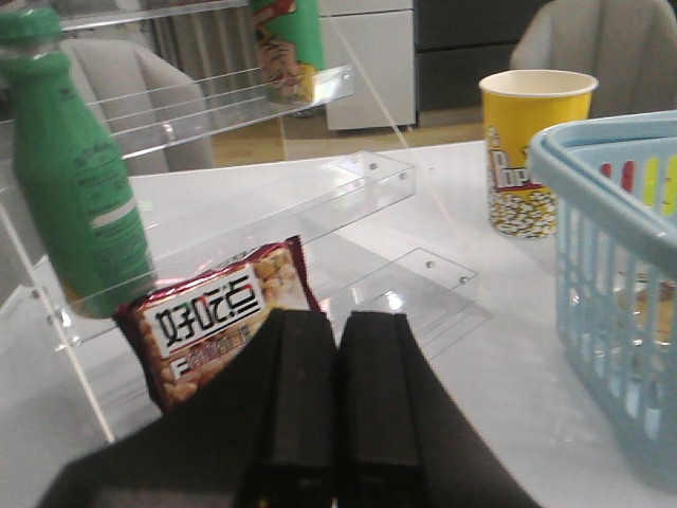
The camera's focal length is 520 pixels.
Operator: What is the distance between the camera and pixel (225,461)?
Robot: 6.5 centimetres
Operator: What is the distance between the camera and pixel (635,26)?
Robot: 149.9 centimetres
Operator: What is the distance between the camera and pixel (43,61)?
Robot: 30.3 centimetres
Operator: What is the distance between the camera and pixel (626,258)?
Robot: 31.8 centimetres
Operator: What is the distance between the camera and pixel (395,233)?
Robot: 66.5 centimetres
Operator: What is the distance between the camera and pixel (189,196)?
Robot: 83.1 centimetres
